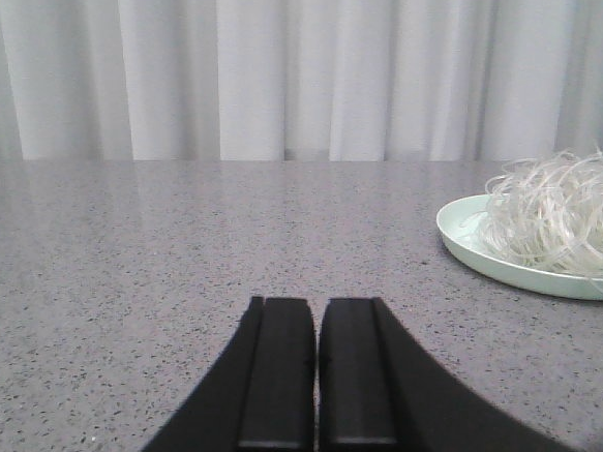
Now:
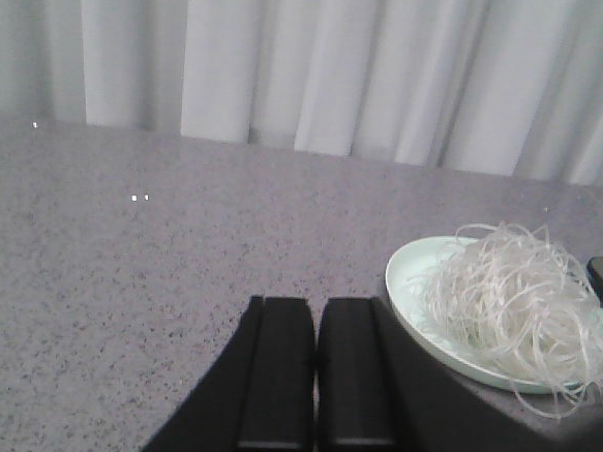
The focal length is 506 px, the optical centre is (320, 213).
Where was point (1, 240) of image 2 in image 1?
[59, 234]
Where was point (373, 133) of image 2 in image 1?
[404, 138]
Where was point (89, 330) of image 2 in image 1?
[146, 284]
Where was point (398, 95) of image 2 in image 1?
[423, 96]
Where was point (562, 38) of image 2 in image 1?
[574, 16]
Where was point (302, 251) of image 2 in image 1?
[348, 221]
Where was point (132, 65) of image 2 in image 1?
[171, 102]
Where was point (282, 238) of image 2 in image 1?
[327, 215]
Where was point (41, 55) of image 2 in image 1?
[90, 105]
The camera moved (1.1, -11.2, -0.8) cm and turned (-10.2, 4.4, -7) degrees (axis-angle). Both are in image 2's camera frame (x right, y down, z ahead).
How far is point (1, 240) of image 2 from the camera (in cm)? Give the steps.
Match in image 1: (59, 234)
Lens distortion: small
Without the rotation = (59, 234) rotated by (10.2, -4.4, 7) degrees = (8, 106)
Shift in y = 106 - 240 = -134 px
Pixels from centre = 106 - 213 = -107 px
Depth = (focal length × move down - pixels from centre × move ahead) / shift = (506 × (-11.2) - (-107) × (-0.8)) / (-134) = (-5667.2 - 85.6) / (-134) = -5752.8 / (-134) = 42.9 cm
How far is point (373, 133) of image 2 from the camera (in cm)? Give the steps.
Match in image 1: (404, 138)
Lens distortion: small
Without the rotation = (404, 138) rotated by (10.2, -4.4, 7) degrees = (382, 53)
Shift in y = 53 - 133 = -80 px
Pixels from centre = 53 - 213 = -160 px
Depth = (focal length × move down - pixels from centre × move ahead) / shift = (506 × (-11.2) - (-160) × (-0.8)) / (-80) = (-5667.2 - 128) / (-80) = -5795.2 / (-80) = 72.4 cm
